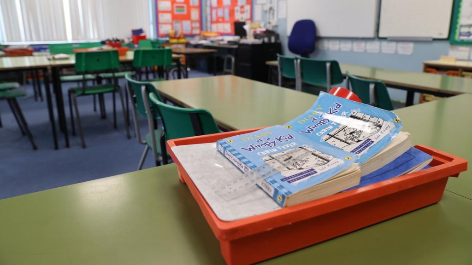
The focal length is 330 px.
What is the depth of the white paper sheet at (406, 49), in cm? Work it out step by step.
Edges: (396, 48), (413, 48)
Physical size: about 23.2 cm
Size in the image = 413 - 396 = 17 px
Distance from the camera = focal length * physical size / size in the image = 330 * 23.2 / 17 = 450.4 cm
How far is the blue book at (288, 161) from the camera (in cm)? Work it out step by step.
Edges: (216, 142), (360, 176)
Physical size: about 26.1 cm
Size in the image = sqrt((360 - 216)^2 + (176 - 142)^2) = 148 px
Distance from the camera = focal length * physical size / size in the image = 330 * 26.1 / 148 = 58.2 cm
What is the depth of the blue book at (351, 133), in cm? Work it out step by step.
Edges: (284, 125), (402, 127)
Physical size: about 23.9 cm
Size in the image = sqrt((402 - 284)^2 + (127 - 125)^2) = 118 px
Distance from the camera = focal length * physical size / size in the image = 330 * 23.9 / 118 = 66.8 cm
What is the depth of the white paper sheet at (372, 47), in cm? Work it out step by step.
Edges: (365, 47), (380, 47)
Physical size: about 21.7 cm
Size in the image = 380 - 365 = 15 px
Distance from the camera = focal length * physical size / size in the image = 330 * 21.7 / 15 = 477.4 cm
